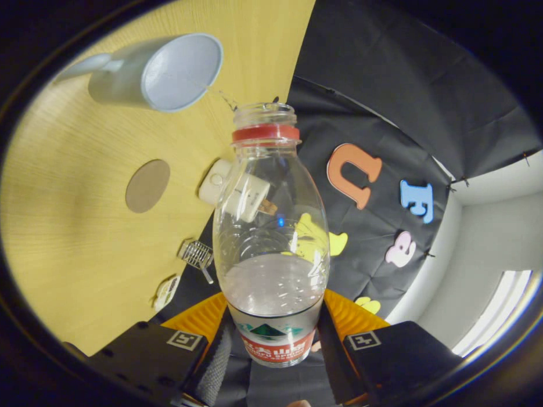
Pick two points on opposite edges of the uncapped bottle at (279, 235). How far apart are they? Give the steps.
True size ≈ 5.8 cm
Edges: (213, 235), (328, 235)
Size in pixels = 328 - 213 = 115 px
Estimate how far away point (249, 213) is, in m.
0.083
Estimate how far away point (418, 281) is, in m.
1.145
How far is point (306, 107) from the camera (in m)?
0.858
